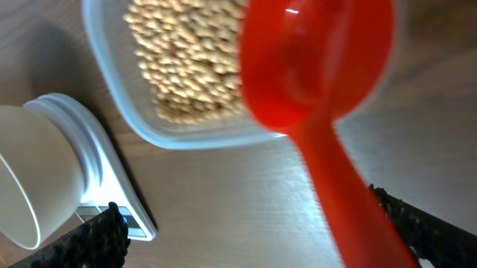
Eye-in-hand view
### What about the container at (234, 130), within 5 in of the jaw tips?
Yep

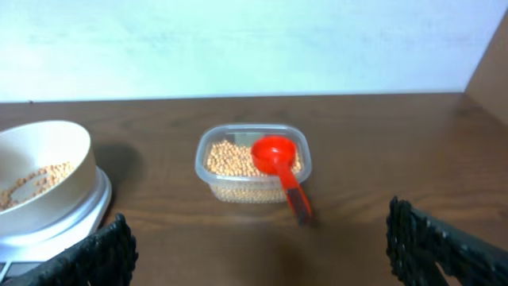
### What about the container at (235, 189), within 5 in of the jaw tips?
Nope

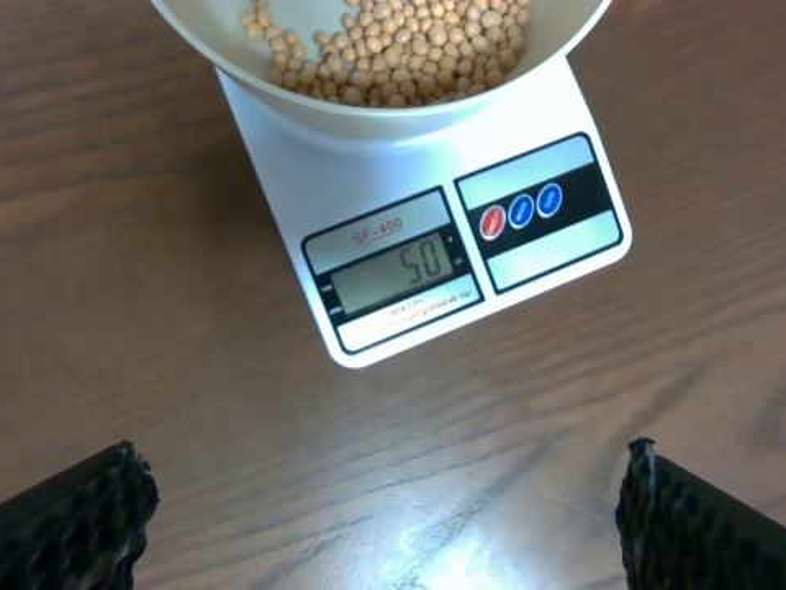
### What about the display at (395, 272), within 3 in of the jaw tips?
Nope

